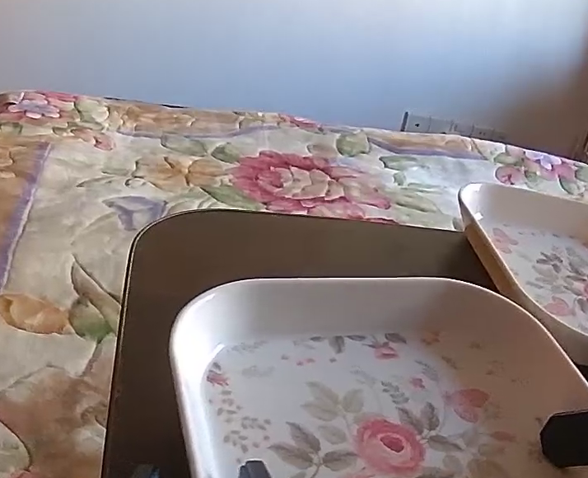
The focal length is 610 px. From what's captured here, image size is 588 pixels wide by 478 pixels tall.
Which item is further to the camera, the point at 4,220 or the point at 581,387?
the point at 4,220

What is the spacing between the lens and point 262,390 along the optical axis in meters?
0.200

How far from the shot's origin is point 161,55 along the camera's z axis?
6.220 feet

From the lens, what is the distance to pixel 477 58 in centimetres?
203.5

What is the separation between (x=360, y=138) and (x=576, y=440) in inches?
44.29

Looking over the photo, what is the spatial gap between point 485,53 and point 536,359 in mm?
2034

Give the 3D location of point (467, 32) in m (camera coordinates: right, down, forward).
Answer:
(0.610, -0.724, 1.988)

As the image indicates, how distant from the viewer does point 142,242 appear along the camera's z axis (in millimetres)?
275

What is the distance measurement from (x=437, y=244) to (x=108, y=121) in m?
0.950

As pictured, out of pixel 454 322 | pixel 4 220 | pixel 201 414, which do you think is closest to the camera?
pixel 201 414

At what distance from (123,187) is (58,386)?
1.426 ft

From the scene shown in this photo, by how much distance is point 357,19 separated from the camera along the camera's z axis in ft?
6.341

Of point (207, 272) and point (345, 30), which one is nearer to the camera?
point (207, 272)

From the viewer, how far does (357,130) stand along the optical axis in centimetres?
129.0

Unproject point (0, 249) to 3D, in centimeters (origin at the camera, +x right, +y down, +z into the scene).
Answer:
(-34.4, 0.5, 66.6)

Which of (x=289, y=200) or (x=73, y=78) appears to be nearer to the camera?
(x=289, y=200)

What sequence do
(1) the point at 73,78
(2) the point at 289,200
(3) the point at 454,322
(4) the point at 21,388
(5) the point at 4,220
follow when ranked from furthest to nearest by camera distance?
(1) the point at 73,78, (2) the point at 289,200, (5) the point at 4,220, (4) the point at 21,388, (3) the point at 454,322

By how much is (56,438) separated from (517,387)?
389 millimetres

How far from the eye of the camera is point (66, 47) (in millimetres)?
1827

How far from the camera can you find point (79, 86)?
1.896 m

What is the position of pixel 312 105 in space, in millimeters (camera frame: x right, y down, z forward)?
(70, -455, 2053)

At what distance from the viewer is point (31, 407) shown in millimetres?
482

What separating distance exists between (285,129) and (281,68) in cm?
80.2
